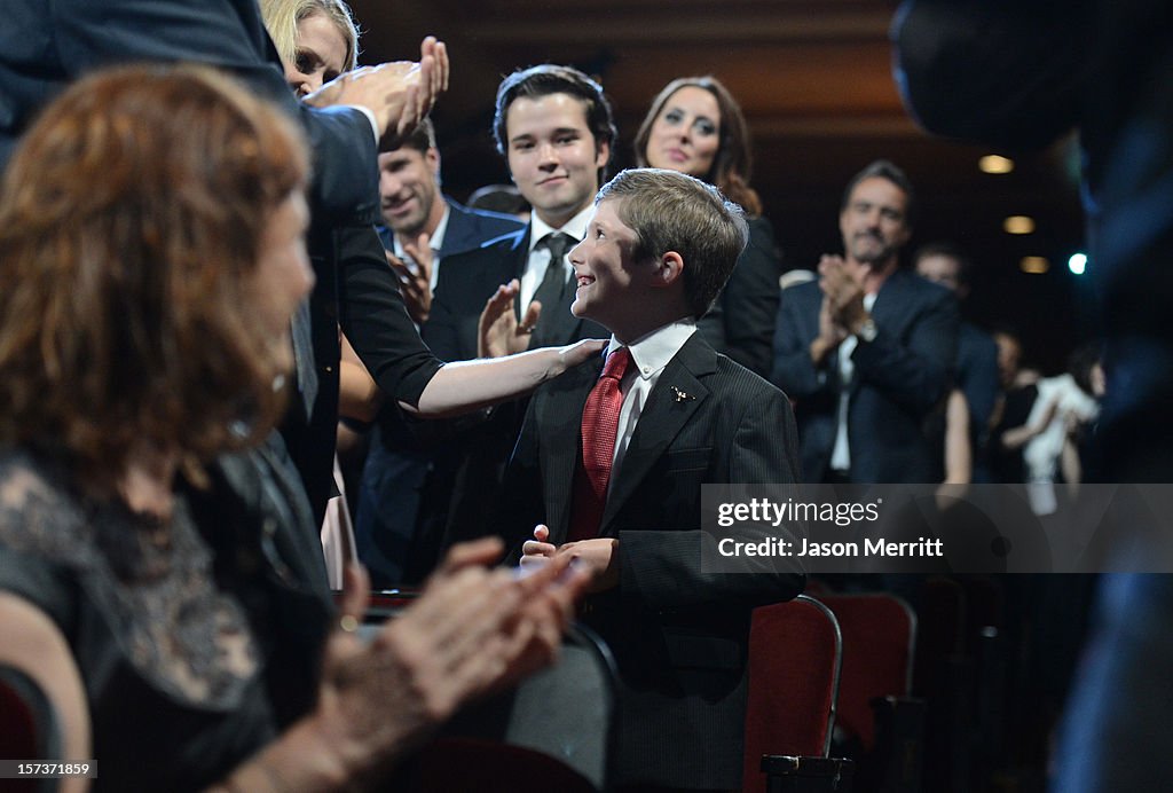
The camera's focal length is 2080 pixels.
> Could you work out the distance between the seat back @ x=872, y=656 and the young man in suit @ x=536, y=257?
about 103.0 cm
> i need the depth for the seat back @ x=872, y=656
about 408.7 cm
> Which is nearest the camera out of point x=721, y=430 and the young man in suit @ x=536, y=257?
point x=721, y=430
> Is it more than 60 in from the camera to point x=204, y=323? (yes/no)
yes
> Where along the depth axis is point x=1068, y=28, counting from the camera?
about 255.8 cm
